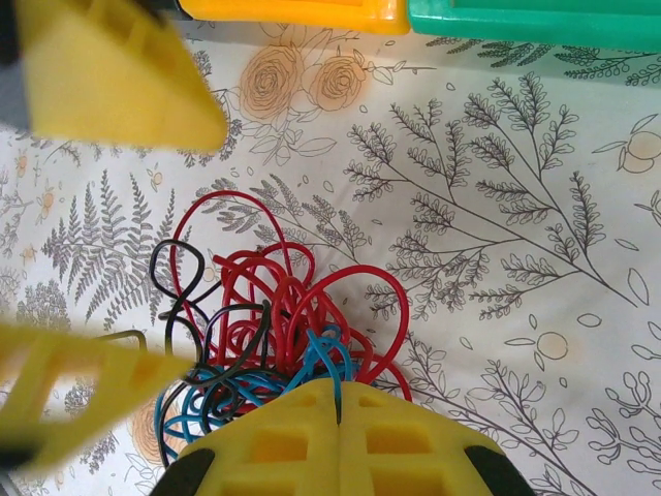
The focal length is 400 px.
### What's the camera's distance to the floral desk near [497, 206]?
Estimated at 14.5cm.

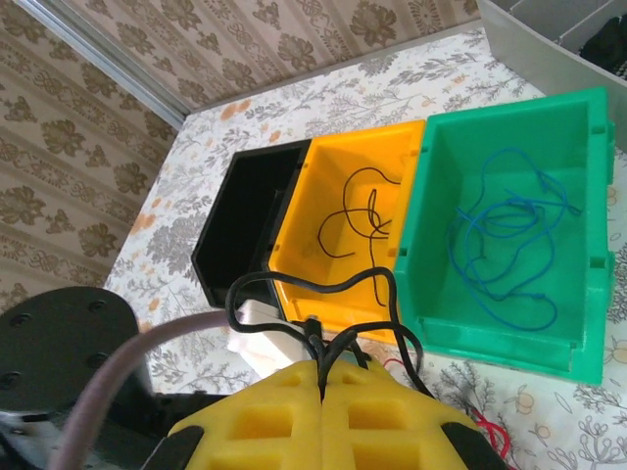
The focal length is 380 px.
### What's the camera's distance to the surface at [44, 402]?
Estimated at 12.6cm.

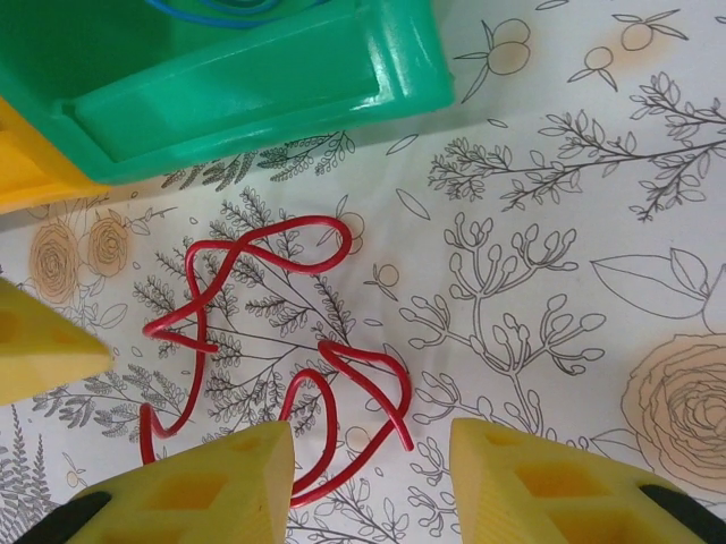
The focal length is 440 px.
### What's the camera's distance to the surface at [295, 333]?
Estimated at 15.3cm.

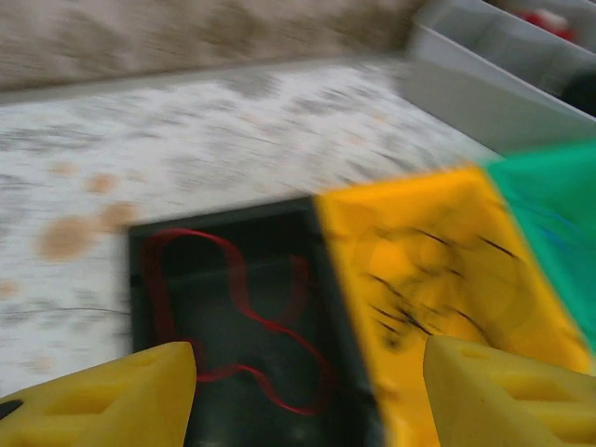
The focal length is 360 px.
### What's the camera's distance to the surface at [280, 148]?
Estimated at 34.3cm.

